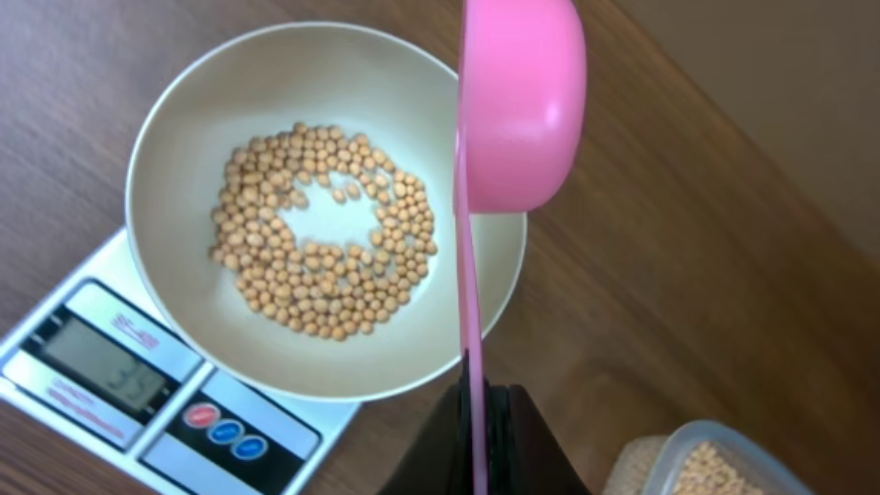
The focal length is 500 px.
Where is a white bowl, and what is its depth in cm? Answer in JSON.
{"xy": [315, 72], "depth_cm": 25.0}
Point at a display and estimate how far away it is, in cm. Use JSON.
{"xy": [80, 348], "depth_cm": 23.2}
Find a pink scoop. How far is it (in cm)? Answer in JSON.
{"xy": [523, 45], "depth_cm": 11.4}
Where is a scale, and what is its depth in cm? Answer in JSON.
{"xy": [216, 440], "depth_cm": 24.6}
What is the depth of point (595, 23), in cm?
43.7
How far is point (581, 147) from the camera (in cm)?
40.2
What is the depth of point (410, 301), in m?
0.275
